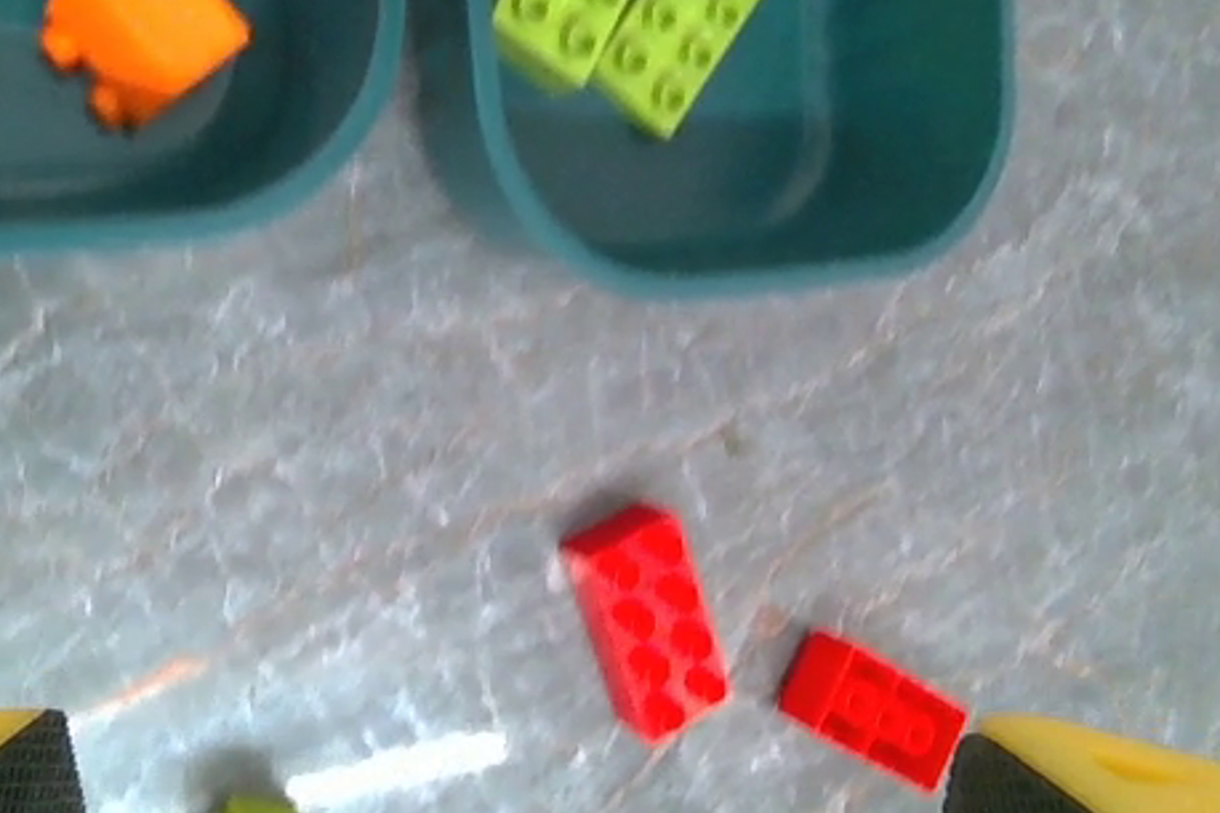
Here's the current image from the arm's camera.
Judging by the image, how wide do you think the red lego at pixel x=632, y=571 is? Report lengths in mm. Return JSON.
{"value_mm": 36}
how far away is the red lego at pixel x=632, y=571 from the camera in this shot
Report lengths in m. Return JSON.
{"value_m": 0.303}
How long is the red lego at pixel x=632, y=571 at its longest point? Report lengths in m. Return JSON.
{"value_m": 0.067}
